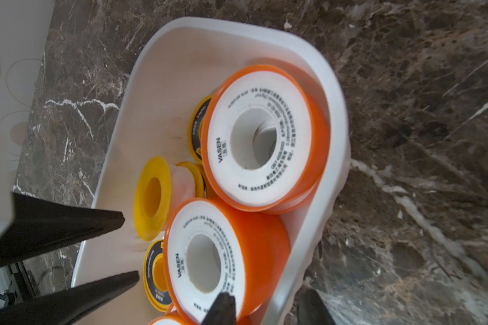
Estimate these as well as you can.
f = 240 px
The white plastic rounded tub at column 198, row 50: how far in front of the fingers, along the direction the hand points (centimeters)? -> The white plastic rounded tub at column 198, row 50: 11.2 centimeters.
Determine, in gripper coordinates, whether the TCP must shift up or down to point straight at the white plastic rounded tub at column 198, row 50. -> Go up.
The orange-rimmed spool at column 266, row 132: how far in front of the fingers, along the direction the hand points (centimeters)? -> The orange-rimmed spool at column 266, row 132: 6.7 centimeters.
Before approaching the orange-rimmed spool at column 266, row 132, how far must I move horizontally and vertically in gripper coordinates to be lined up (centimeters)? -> The gripper should go 0.1 centimeters to the left and 4.5 centimeters up.
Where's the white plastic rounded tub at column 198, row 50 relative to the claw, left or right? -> Pretty sure it's left.
